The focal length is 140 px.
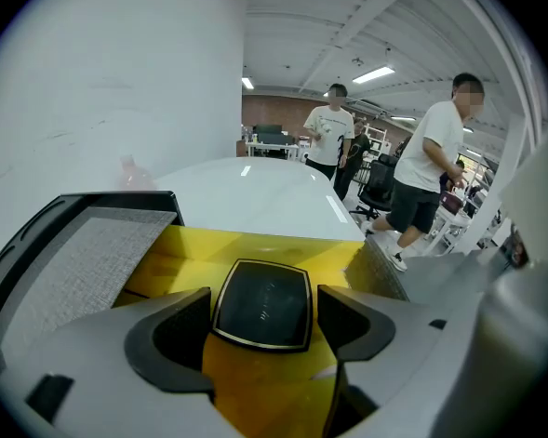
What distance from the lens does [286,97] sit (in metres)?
3.94

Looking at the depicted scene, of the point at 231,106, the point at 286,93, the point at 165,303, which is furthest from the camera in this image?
the point at 286,93

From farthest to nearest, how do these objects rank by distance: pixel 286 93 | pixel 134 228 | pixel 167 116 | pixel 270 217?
pixel 286 93
pixel 167 116
pixel 270 217
pixel 134 228

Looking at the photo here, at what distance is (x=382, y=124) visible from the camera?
13.399 feet

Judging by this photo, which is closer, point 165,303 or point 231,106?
point 165,303

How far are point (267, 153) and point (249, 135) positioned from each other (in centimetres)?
69.5

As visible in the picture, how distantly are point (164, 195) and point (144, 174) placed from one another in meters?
0.26

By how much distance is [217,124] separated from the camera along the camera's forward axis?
778 millimetres

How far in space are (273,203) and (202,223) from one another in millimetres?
125

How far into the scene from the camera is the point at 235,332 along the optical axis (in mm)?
69

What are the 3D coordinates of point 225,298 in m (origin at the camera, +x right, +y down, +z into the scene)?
(-0.032, 0.054, 0.085)

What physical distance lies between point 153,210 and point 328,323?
0.547 ft

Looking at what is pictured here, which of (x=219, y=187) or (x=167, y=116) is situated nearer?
(x=219, y=187)

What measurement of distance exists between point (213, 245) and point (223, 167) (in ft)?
1.18

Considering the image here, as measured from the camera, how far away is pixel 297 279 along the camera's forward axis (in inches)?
4.38

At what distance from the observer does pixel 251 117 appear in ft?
13.57

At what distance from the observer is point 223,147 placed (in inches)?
38.41

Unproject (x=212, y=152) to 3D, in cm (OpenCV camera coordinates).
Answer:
(-38.3, -42.5, 78.5)

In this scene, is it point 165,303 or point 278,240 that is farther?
point 278,240

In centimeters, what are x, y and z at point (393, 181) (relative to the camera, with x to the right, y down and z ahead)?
(183.7, -56.6, 177.7)

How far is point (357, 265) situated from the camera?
0.12 m

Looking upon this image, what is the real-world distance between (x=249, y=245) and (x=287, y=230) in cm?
9.0

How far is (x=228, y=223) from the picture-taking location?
7.58 inches
